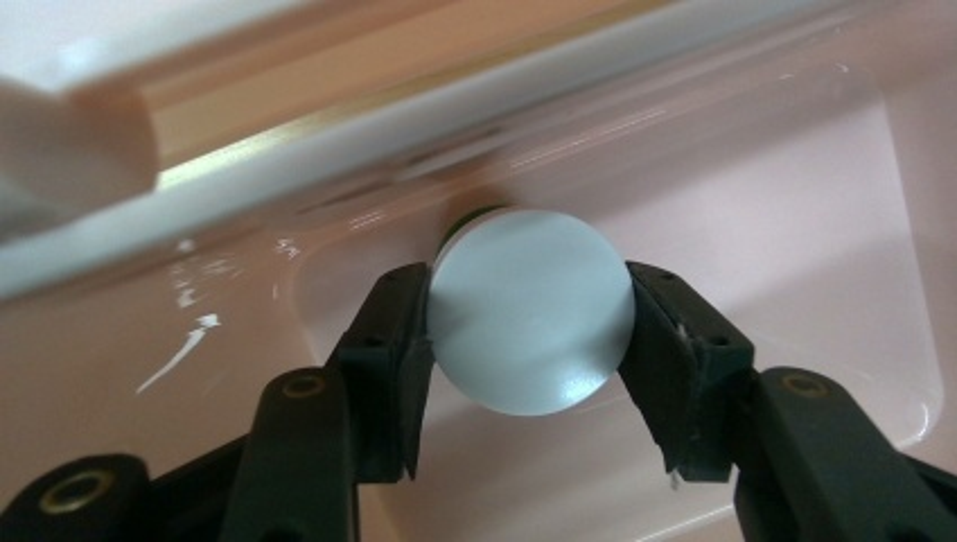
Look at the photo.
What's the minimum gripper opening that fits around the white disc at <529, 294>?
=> 3.9cm.
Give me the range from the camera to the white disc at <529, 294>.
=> 9.2cm.
